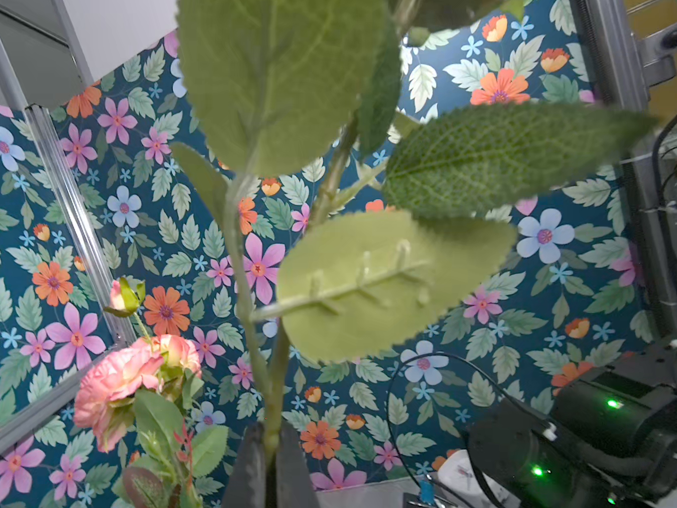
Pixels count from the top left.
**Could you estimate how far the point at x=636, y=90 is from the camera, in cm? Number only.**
59.9

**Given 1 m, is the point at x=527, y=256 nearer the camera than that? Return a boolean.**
true

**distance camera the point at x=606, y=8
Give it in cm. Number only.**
58.0

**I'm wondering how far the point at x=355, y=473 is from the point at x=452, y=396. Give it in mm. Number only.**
269

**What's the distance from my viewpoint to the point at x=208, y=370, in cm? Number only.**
73.4

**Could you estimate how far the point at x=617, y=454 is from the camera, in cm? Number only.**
33.8

